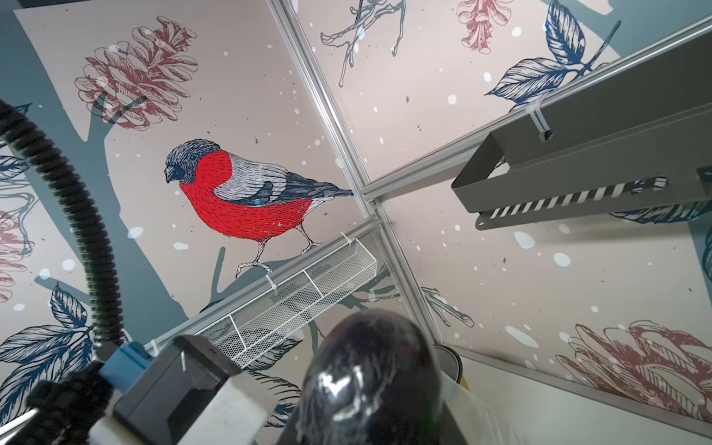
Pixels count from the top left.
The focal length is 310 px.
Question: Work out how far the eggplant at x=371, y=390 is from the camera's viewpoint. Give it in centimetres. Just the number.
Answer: 6.8

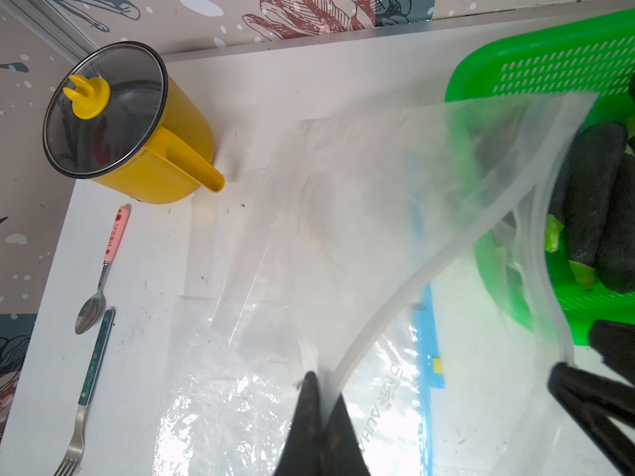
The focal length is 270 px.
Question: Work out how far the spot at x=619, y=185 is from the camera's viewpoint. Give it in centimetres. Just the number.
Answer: 27.5

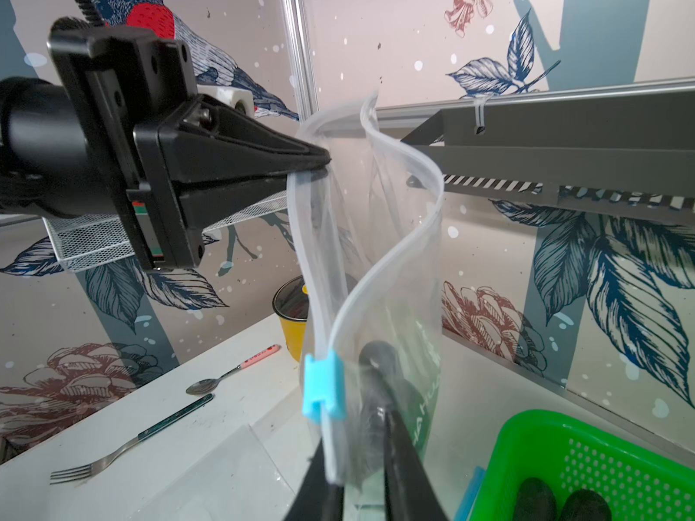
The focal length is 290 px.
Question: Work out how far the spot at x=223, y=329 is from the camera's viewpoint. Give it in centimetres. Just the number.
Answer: 76.5

